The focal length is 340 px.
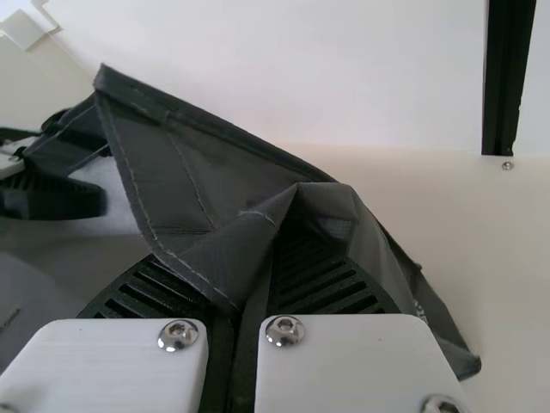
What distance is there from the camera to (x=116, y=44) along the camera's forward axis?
2.262 feet

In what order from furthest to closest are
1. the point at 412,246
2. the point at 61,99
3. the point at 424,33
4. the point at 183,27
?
the point at 61,99
the point at 183,27
the point at 412,246
the point at 424,33

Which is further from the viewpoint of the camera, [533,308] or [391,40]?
[391,40]

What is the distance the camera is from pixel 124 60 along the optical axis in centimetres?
72.0

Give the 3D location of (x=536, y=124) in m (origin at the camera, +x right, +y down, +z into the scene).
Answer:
(0.338, -0.106, 0.433)

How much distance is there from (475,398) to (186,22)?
657mm

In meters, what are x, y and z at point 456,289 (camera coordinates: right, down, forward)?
(0.226, 0.104, 0.418)

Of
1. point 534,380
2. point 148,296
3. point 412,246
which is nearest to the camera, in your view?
point 148,296

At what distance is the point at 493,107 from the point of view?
1.443 feet

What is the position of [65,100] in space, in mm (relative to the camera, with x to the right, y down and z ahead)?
(-489, -246, 779)

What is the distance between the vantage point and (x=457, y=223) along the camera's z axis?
1.530ft

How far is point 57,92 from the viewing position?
0.763 m

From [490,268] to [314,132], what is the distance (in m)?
0.371

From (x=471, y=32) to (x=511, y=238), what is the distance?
0.255 metres

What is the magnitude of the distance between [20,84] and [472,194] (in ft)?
2.926

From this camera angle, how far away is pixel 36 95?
737mm

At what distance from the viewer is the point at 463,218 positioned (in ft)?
1.532

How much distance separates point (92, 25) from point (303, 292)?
0.795 m

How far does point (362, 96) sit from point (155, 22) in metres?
0.385

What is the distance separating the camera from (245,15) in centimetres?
49.6

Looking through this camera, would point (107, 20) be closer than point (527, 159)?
No

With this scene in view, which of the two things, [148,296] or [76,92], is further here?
[76,92]

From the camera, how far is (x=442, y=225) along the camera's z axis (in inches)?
18.63
